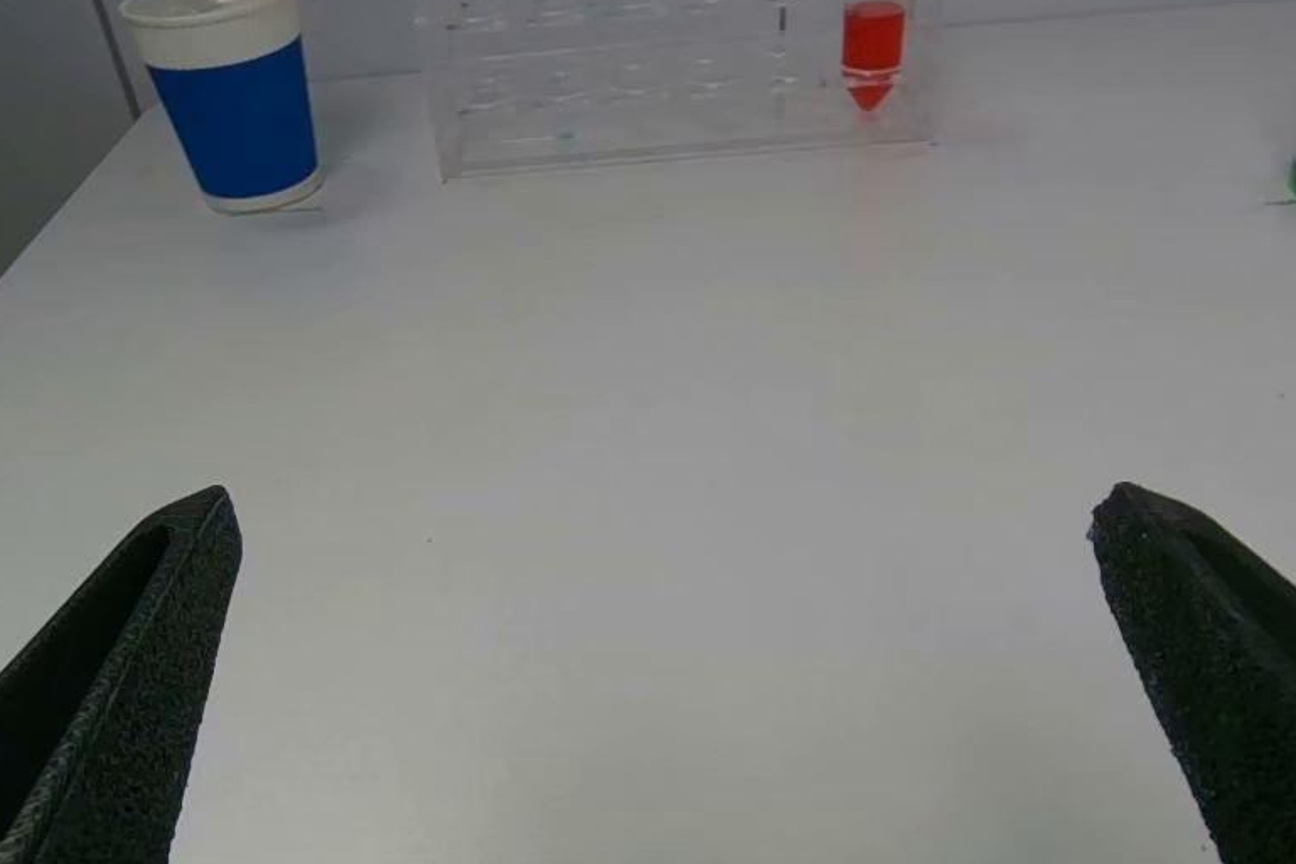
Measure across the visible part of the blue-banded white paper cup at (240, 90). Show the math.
Actual span ≈ 6.6 cm
Edges: (162, 100), (306, 82)
Apparent span = sqrt((306 - 162)^2 + (100 - 82)^2) = 145 px
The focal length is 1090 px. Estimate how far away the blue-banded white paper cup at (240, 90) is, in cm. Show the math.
Depth = focal length * actual span / apparent span = 1090 * 6.6 / 145 = 49.6 cm
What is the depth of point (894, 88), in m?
0.531
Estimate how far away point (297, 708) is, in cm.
28.5
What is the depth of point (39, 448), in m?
0.391
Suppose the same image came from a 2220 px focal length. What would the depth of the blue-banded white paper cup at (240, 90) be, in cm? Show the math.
Depth = focal length * actual span / apparent span = 2220 * 6.6 / 145 = 101.0 cm
